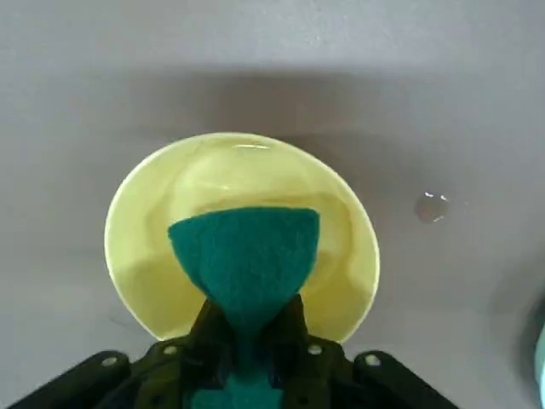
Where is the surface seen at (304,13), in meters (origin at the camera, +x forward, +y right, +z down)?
(0.144, 0.013, -0.086)

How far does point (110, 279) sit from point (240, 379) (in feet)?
0.44

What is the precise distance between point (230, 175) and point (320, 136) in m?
0.05

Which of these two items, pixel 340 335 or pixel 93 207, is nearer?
pixel 340 335

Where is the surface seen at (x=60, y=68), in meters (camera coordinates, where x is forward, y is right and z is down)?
(0.162, -0.107, -0.069)

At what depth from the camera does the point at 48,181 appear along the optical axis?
0.612ft

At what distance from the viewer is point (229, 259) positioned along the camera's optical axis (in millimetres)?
129

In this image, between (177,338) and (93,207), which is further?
(93,207)

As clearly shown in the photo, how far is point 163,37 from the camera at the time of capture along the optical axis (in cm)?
15.3

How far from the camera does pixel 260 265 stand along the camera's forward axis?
128 millimetres

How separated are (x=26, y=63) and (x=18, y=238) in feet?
0.35

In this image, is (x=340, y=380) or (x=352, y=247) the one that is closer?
(x=340, y=380)

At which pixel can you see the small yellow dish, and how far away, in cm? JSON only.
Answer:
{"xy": [153, 281], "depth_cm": 16.6}

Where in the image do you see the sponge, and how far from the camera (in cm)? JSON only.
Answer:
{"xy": [245, 255], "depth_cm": 12.9}

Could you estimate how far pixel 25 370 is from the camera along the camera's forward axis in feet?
0.82

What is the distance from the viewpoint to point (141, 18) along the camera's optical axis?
151 millimetres

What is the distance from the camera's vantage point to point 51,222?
197mm

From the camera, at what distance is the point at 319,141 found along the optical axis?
165 millimetres

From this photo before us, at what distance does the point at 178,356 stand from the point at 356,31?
5.79 inches
